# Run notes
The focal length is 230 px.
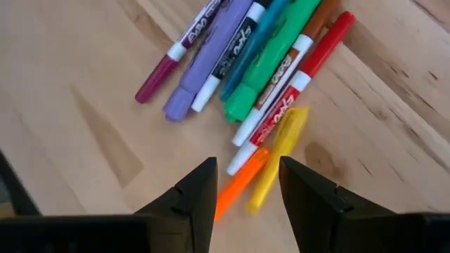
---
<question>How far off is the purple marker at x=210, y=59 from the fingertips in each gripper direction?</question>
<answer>left: 2.4 cm, up: 4.3 cm, forward: 7.8 cm</answer>
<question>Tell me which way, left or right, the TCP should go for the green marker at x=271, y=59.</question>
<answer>right</answer>
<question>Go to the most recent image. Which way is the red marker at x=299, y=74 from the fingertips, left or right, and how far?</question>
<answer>right: 3.7 cm</answer>
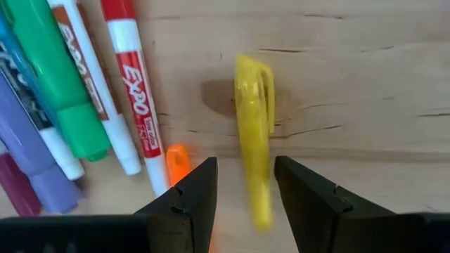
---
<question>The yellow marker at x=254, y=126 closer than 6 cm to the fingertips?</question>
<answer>yes</answer>
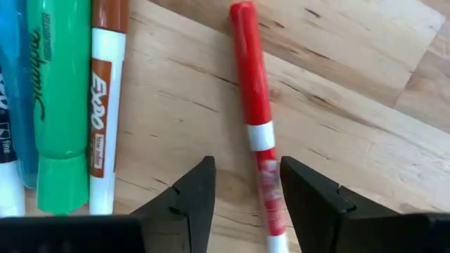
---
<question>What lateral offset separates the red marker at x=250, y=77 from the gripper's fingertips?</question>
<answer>left: 0.2 cm</answer>
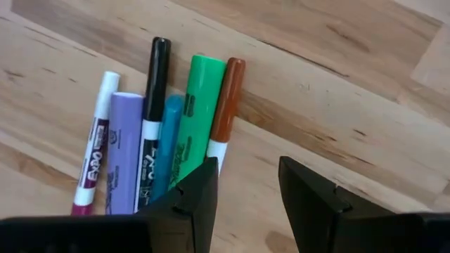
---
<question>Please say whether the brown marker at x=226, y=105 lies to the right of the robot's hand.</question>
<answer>no</answer>
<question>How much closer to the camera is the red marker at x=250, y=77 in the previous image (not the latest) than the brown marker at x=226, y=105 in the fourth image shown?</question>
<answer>3.9 cm</answer>
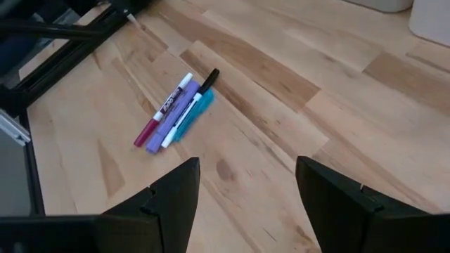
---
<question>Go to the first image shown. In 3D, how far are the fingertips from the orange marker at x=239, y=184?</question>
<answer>about 6.6 cm</answer>
